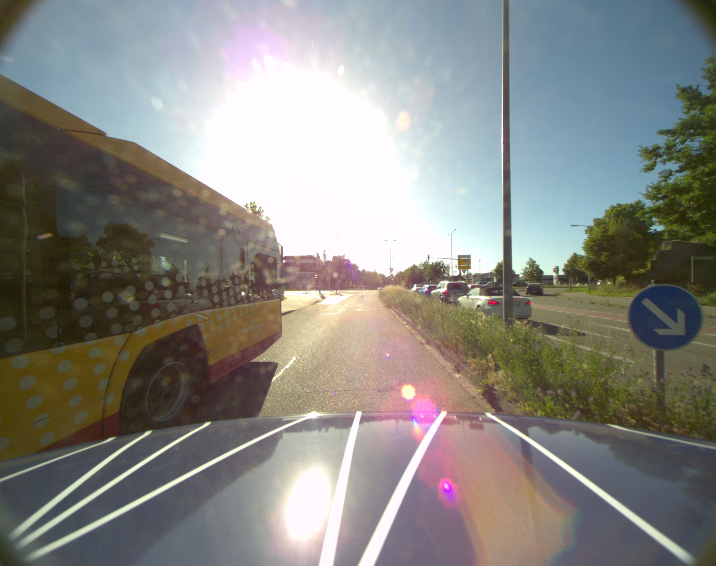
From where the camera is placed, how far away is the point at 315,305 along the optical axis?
69.5 ft

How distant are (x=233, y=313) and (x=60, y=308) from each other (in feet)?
5.91

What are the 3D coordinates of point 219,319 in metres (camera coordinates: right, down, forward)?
(-2.00, 0.48, 3.59)

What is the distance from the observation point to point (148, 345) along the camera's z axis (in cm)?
247

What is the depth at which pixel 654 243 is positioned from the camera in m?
31.1

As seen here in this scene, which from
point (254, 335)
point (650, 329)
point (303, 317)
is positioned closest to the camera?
point (650, 329)

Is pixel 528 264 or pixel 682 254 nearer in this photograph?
pixel 682 254

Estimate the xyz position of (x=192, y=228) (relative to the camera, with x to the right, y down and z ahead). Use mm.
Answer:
(-2043, -704, 3087)

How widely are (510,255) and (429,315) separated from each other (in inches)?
175

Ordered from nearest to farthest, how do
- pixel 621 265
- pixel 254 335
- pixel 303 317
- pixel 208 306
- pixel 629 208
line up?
pixel 208 306 < pixel 254 335 < pixel 303 317 < pixel 621 265 < pixel 629 208

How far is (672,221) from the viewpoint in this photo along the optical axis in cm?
1253

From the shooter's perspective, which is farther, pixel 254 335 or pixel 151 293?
pixel 254 335

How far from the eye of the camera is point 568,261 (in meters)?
73.8

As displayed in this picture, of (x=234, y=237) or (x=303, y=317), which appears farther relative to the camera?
(x=303, y=317)

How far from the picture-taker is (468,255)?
39440mm

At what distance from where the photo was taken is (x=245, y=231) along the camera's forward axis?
4.58m

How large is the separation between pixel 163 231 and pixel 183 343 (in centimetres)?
126

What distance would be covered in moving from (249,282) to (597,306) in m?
21.8

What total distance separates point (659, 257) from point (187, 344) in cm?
3868

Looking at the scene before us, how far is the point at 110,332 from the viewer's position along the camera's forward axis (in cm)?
225

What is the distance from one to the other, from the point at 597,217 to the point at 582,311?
3662cm

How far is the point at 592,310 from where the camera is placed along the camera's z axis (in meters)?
14.6

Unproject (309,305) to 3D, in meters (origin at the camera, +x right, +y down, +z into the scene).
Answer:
(-4.14, 1.63, 20.71)
